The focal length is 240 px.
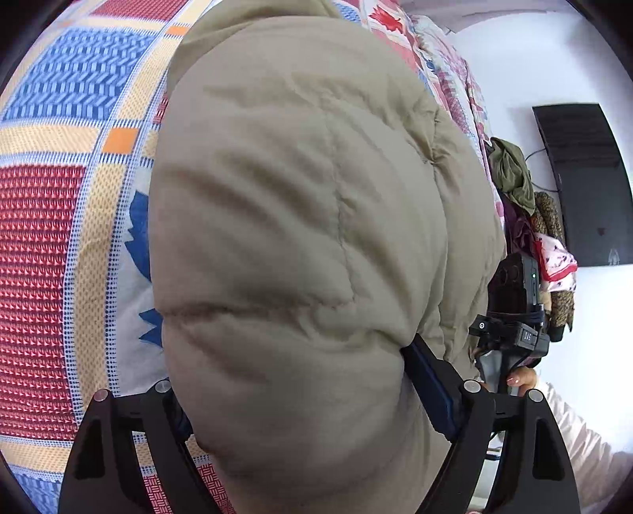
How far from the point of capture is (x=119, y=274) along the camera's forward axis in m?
0.091

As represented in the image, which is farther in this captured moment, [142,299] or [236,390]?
[142,299]

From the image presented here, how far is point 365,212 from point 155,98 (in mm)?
145

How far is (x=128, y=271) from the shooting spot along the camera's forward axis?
9.5cm

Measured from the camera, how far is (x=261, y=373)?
0.201 feet

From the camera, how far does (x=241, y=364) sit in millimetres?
61

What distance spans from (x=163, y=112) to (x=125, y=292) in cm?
10.7

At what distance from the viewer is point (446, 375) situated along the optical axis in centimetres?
7.5

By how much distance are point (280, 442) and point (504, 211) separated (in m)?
0.771

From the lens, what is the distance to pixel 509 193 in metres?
0.540

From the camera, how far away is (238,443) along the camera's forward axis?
0.192 ft

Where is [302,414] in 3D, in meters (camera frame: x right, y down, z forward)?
(-0.005, 0.041, 0.061)

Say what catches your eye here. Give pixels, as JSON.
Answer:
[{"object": "dark wall-mounted screen", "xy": [586, 182]}, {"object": "puffy khaki padded jacket", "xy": [293, 238]}, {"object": "patchwork bedspread", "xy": [48, 246]}]

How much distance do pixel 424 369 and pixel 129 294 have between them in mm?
138

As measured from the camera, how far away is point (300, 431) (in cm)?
6.0

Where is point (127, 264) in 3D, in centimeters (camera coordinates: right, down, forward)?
(-9.5, -0.3, 9.5)

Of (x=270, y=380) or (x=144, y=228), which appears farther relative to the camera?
(x=144, y=228)
